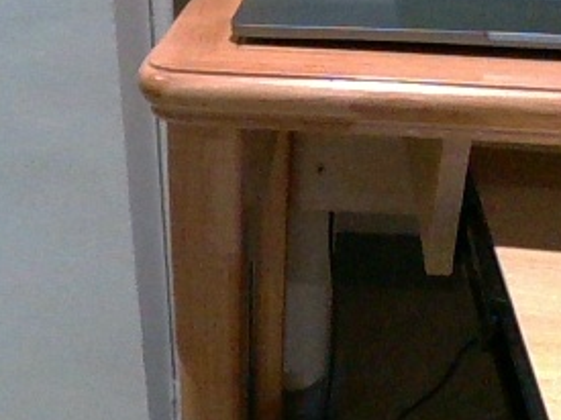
Give me the depth of the surface at (321, 41).

about 0.413m

Give me the depth of the surface at (133, 137).

about 0.713m

Give me the depth of the surface at (137, 288).

about 0.772m

